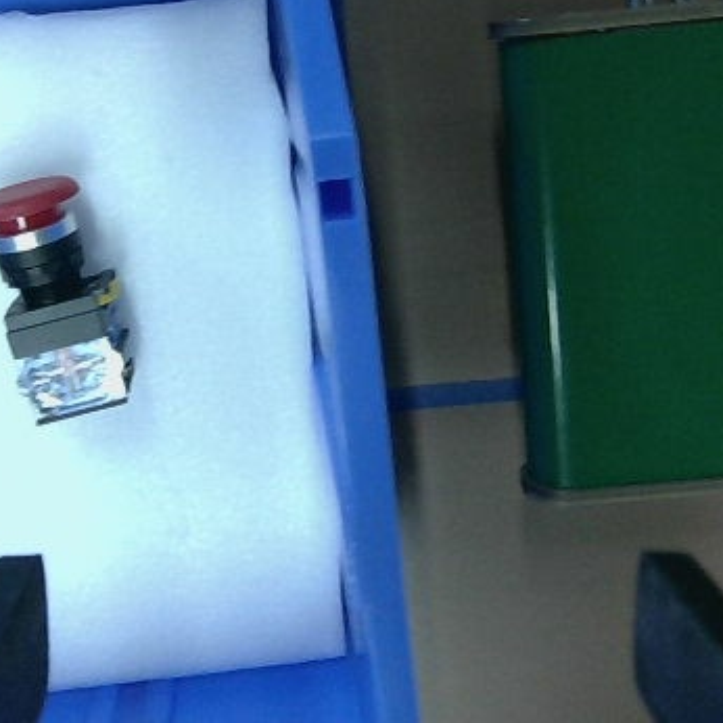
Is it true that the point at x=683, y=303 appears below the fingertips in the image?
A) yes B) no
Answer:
B
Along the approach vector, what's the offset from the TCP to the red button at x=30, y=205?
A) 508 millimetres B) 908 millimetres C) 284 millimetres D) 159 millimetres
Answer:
D
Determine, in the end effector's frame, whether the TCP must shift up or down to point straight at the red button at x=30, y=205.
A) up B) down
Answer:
A
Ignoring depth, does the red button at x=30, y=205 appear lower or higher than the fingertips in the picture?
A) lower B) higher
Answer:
B
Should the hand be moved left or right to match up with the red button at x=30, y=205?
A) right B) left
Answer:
B
